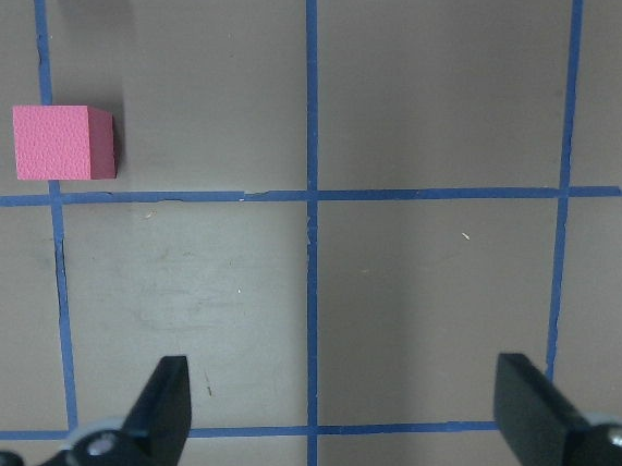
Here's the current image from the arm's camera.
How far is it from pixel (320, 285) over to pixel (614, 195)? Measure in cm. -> I'd say 29.5 centimeters.
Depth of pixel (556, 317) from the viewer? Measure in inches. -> 19.9 inches.
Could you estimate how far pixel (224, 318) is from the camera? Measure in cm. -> It's 49.5 centimeters away.
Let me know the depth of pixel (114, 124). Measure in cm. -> Roughly 46.5 centimeters from the viewpoint.
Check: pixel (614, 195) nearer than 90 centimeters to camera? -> Yes
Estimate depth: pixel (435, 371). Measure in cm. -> 51.1 centimeters, roughly.
